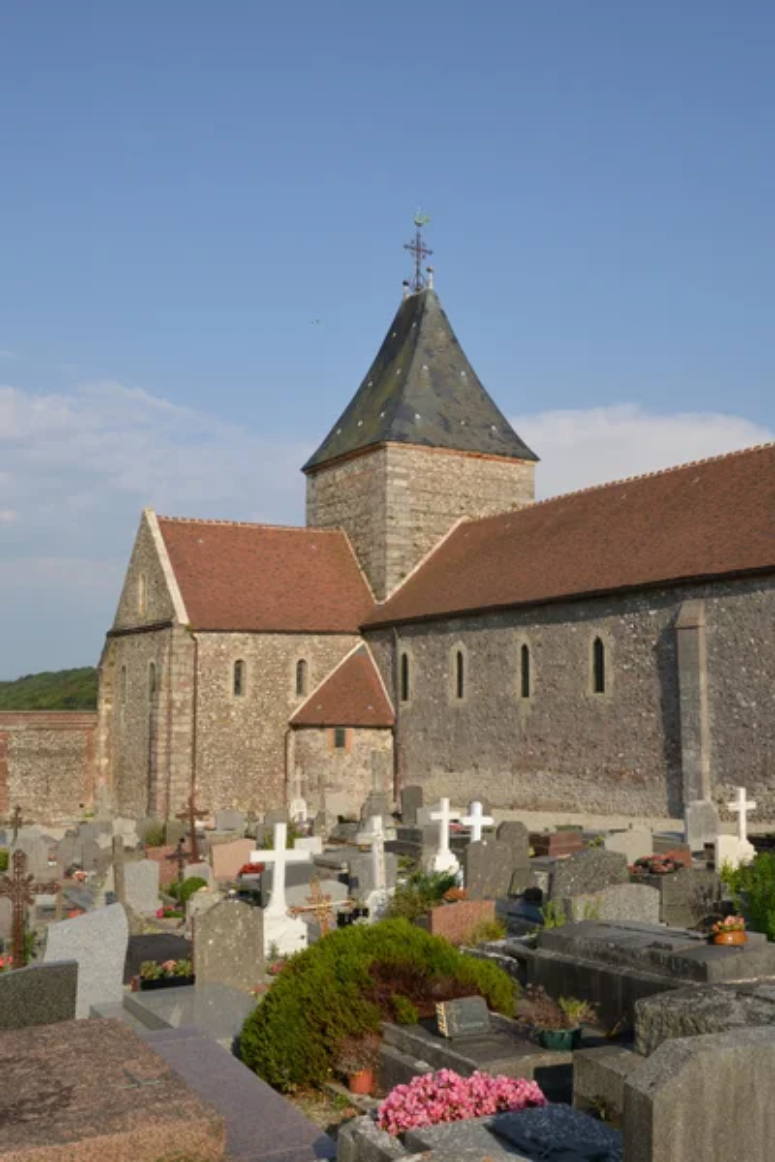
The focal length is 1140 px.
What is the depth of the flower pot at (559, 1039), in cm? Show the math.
Endpoints: (538, 1040), (580, 1039)
Actual span: about 25.8 cm
Span in the image = sqrt((580 - 538)^2 + (1040 - 1039)^2) = 42 px
Depth = focal length * actual span / span in the image = 1140 * 25.8 / 42 = 700.3 cm
